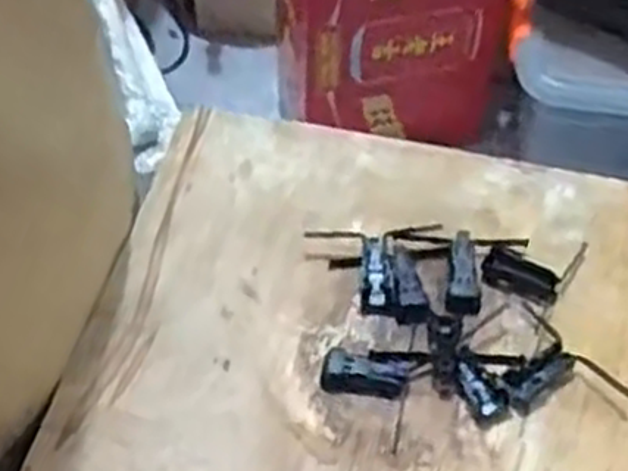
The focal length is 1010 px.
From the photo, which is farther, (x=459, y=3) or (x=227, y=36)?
(x=227, y=36)

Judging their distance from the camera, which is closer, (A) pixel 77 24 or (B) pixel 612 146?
(A) pixel 77 24

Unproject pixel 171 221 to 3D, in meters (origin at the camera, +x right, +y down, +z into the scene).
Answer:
(-0.091, -0.009, 0.647)

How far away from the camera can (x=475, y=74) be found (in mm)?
1048

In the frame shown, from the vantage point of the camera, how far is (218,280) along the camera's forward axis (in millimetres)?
619

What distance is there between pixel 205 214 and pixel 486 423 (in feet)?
0.73

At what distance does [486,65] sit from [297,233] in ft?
1.57

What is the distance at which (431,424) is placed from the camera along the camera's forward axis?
559mm

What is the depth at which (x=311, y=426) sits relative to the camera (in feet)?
1.83

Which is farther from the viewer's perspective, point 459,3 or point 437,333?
point 459,3

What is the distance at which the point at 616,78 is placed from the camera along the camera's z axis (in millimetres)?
914

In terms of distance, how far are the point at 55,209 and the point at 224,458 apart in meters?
0.16

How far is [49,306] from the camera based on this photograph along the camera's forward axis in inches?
21.27

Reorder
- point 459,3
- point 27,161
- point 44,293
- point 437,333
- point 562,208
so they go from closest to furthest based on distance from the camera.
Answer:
point 27,161 < point 44,293 < point 437,333 < point 562,208 < point 459,3

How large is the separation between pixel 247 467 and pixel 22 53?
242mm

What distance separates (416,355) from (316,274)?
0.08m

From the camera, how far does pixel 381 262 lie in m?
0.61

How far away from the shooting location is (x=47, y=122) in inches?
19.55

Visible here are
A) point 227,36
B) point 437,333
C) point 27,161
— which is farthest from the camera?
point 227,36

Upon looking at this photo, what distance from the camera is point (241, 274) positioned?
0.62 m

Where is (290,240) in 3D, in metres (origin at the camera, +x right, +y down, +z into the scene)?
(-0.015, 0.003, 0.639)

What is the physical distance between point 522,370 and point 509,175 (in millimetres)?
157

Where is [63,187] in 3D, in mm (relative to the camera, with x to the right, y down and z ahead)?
(-129, -25, 523)
